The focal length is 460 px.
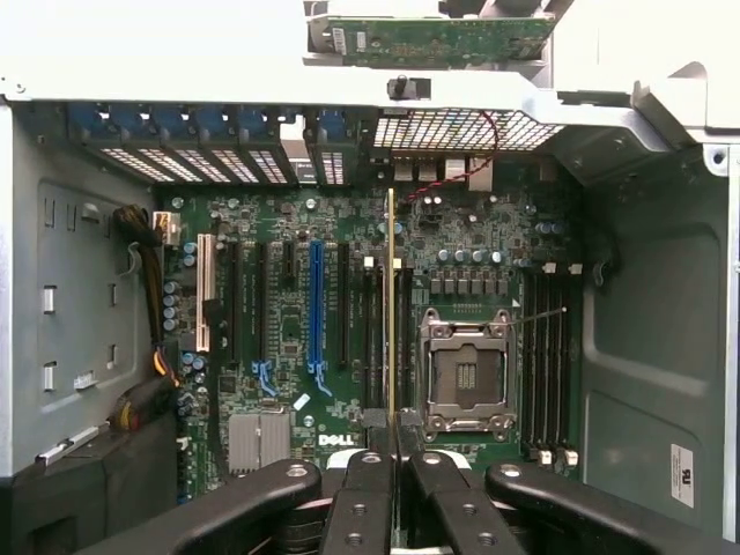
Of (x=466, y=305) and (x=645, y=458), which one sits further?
(x=466, y=305)

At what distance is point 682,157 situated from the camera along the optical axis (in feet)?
0.742

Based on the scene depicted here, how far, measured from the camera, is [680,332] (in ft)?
0.838

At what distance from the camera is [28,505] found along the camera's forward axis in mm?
199

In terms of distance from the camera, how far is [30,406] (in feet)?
0.686

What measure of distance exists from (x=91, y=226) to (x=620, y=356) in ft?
1.142

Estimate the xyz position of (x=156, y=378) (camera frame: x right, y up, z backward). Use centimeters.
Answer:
(-13.4, -6.0, -28.6)

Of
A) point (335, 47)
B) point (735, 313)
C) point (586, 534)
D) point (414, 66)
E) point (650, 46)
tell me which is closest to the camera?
point (586, 534)

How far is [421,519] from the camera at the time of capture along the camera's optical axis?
0.098 metres

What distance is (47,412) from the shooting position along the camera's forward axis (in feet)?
0.724

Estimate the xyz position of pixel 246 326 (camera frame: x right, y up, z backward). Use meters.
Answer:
(-0.092, -0.033, -0.344)

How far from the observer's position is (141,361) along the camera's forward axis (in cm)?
32.2

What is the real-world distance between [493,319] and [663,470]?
0.467 feet

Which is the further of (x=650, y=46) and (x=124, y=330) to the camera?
(x=650, y=46)

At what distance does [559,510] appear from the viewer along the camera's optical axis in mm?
90

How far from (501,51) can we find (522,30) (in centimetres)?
2.6

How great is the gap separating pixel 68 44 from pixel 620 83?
395mm

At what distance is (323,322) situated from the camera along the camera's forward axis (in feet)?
1.135

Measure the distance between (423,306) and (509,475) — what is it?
9.89 inches

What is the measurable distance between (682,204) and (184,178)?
12.36 inches

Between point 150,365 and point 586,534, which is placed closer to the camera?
point 586,534

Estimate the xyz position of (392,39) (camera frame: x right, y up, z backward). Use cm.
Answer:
(1.6, 16.6, -30.8)

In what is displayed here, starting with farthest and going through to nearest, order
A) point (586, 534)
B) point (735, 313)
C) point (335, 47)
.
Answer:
point (335, 47) → point (735, 313) → point (586, 534)
